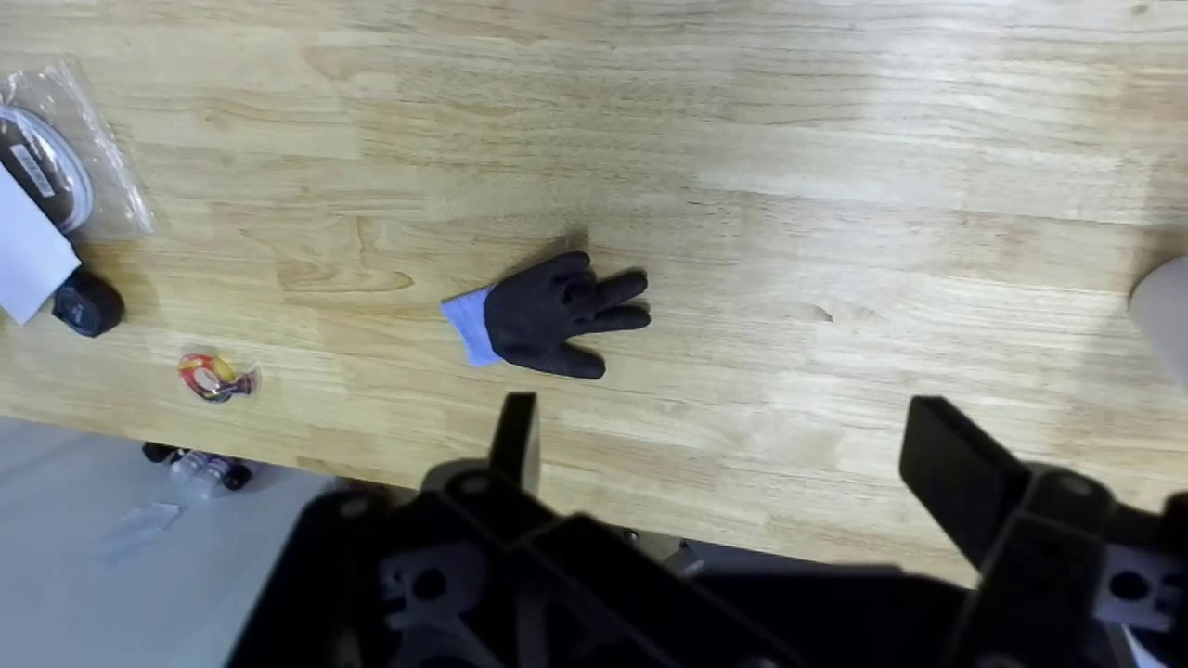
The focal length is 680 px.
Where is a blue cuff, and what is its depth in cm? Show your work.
Location: (464, 307)
Endpoints: (465, 294), (488, 365)
Size in pixels = √((488 - 465)² + (365 - 294)²) = 75 px
True size ≈ 7.3 cm
Distance = focal length × true size / size in pixels = 680 × 7.3 / 75 = 66.2 cm
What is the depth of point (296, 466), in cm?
80.2
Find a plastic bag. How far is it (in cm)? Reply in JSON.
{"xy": [63, 160], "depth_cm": 64.9}
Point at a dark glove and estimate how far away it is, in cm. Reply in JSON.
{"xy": [550, 304], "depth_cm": 58.9}
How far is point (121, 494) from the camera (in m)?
1.62
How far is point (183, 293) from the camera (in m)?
0.71
